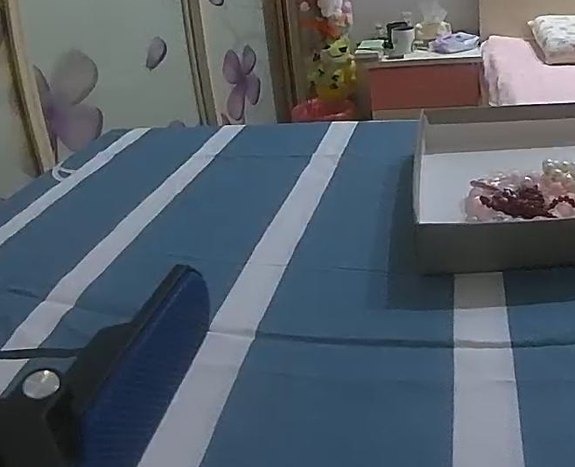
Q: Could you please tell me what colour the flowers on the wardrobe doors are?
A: Purple
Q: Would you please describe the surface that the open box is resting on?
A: The box is resting on a surface covered with a blue and white striped cloth.
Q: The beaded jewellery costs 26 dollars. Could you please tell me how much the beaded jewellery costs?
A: The beaded jewellery costs 26 dollars.
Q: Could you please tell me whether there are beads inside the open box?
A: Yes, there are beads inside the open box.
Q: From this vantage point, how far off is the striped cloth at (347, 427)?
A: roughly 224 mm
